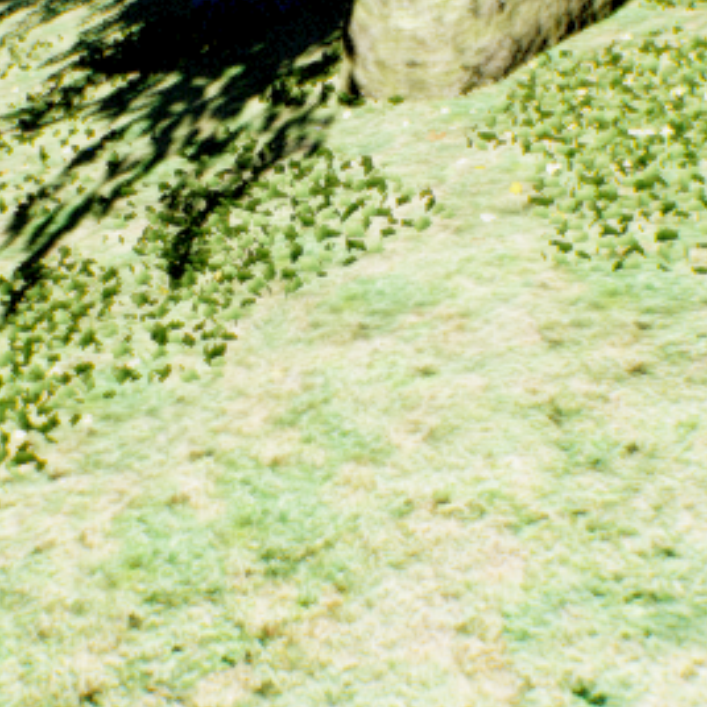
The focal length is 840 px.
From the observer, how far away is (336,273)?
479cm

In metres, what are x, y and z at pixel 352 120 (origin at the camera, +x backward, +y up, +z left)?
(-6.47, 1.86, 0.02)

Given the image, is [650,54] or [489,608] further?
[650,54]

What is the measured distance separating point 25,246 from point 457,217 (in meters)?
3.31

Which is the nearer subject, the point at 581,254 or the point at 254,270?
the point at 581,254

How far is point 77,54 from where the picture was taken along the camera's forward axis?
10597 millimetres

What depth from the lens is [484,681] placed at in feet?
9.12

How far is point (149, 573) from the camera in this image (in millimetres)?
3416

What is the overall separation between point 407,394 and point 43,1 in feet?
46.2

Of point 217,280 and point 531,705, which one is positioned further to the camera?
point 217,280

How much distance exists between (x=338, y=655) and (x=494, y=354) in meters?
1.55

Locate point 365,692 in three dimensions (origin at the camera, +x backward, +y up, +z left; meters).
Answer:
(-2.84, -1.04, -0.02)

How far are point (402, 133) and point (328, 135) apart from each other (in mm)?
631

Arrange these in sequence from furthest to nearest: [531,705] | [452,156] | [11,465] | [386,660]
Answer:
[452,156] > [11,465] > [386,660] > [531,705]

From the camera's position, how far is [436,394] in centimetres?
382

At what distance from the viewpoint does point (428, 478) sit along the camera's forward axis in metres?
3.45

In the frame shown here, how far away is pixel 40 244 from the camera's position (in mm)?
6108

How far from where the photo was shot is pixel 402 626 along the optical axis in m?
2.99

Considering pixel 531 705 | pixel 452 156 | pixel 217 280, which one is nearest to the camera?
pixel 531 705

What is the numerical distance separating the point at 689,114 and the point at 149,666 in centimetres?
428

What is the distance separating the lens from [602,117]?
538cm

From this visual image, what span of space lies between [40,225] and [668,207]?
4527mm

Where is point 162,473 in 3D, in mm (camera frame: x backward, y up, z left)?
(-3843, -515, 870)
